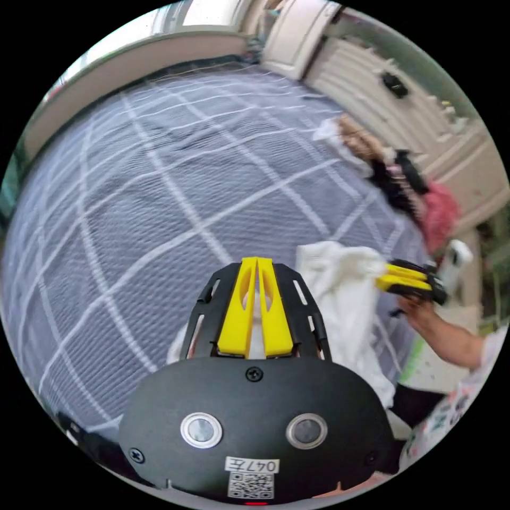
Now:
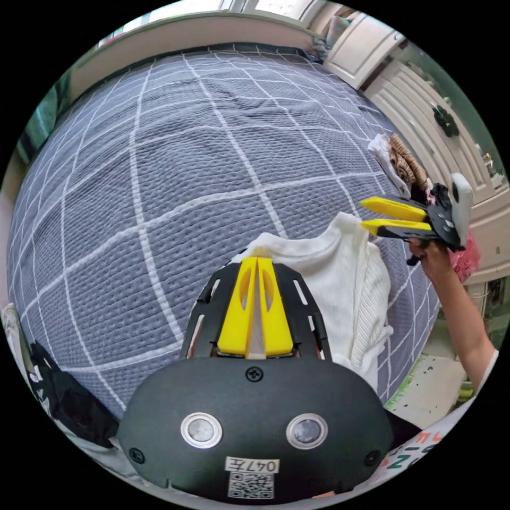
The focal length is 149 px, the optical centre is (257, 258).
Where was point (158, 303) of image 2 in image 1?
[138, 358]
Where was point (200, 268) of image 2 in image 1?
[161, 321]
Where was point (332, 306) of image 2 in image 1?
hidden
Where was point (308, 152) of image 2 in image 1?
[248, 167]
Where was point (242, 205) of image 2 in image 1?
[185, 250]
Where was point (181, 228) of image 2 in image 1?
[138, 289]
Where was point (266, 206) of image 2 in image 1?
[209, 243]
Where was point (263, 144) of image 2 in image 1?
[200, 175]
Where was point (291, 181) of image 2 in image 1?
[232, 206]
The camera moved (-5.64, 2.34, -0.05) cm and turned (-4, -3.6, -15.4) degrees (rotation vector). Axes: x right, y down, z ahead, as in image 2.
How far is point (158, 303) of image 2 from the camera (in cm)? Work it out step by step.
Match in image 1: (138, 358)
Lens distortion: too large to triangulate
Estimated depth: about 14.4 cm
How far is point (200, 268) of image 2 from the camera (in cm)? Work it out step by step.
Match in image 1: (161, 321)
Lens distortion: too large to triangulate
Estimated depth: about 16.3 cm
